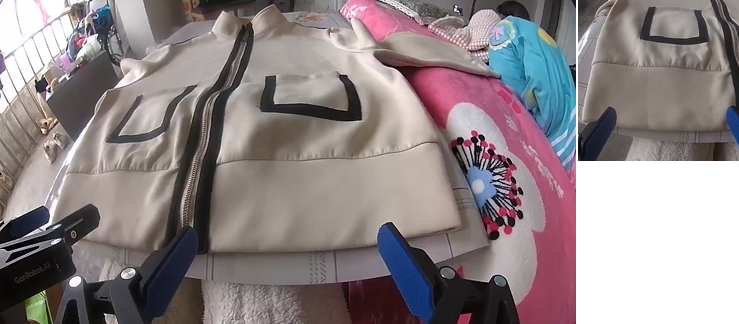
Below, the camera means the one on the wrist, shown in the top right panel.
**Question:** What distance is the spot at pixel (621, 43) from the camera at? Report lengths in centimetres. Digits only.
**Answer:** 19.4

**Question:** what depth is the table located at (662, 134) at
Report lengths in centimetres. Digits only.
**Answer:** 14.1

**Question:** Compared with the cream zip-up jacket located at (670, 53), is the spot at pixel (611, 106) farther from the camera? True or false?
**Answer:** false

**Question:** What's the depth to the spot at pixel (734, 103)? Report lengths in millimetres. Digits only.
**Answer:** 142

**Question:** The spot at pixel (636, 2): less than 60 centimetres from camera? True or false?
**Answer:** true

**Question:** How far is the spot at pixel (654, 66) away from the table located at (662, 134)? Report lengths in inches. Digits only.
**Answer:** 3.3

